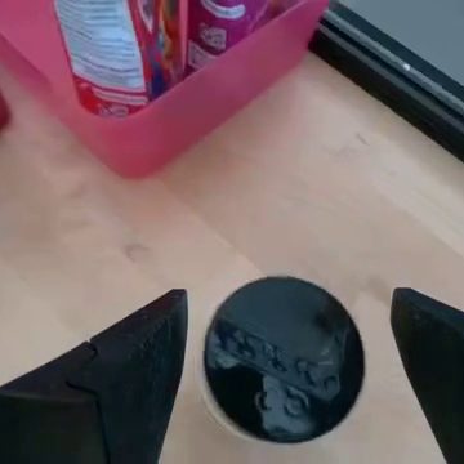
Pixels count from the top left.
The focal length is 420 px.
[request] To centre the red carton @ [121, 32] in view, should the wrist camera pan left or right?
[reply] left
[request] Relative to the red carton @ [121, 32], is steering to the right a move toward or away from it?
[reply] away from
